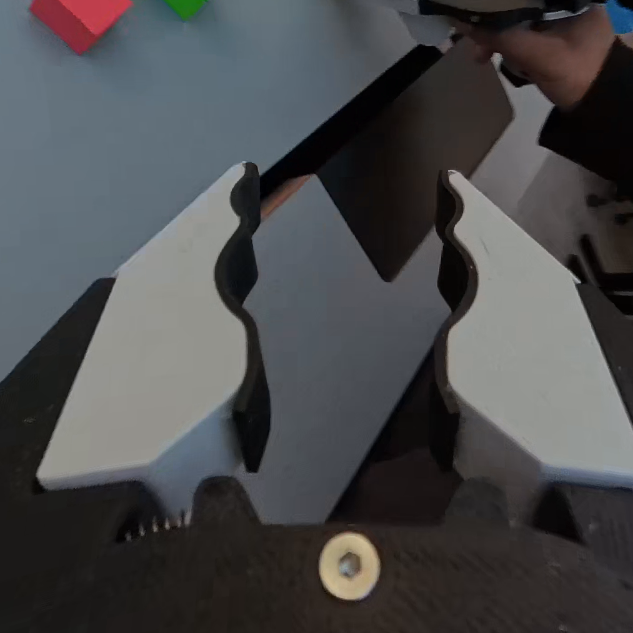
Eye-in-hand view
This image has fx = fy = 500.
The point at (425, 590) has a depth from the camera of 5.3 cm.
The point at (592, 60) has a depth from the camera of 27.2 cm.
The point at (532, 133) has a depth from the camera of 47.6 cm.
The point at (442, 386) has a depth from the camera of 7.8 cm.
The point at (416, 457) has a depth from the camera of 33.9 cm.
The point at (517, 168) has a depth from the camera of 45.7 cm.
